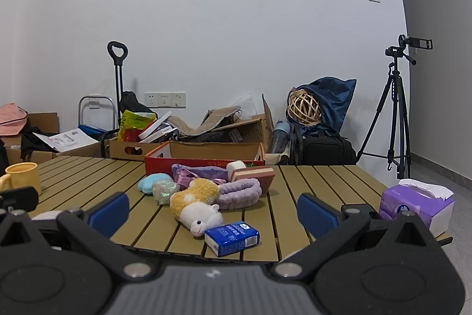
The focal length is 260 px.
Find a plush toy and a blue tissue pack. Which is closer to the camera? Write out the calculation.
Plush toy: pixel (196, 203), depth ≈ 43.9 cm
Blue tissue pack: pixel (232, 237), depth ≈ 36.5 cm
Depths: 36.5 < 43.9
Closer to the camera: blue tissue pack
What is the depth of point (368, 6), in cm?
119.3
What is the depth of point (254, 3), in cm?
130.6
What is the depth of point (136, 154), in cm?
88.9
